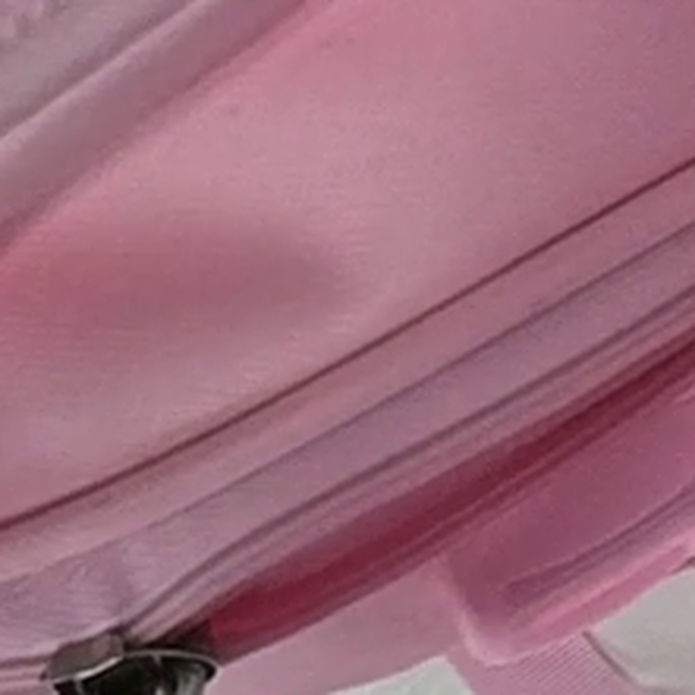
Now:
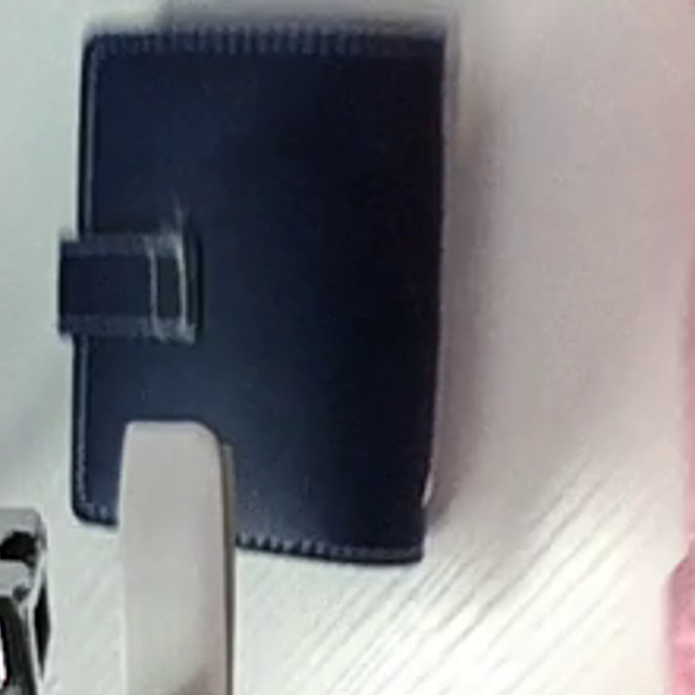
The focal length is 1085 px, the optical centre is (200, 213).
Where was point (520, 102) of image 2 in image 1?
out of view
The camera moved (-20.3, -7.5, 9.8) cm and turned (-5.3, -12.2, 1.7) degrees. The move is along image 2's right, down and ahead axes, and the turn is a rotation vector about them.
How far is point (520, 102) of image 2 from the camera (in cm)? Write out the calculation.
In image 1: out of view, so can't triangulate
Depth by eye ≈ 20.5 cm
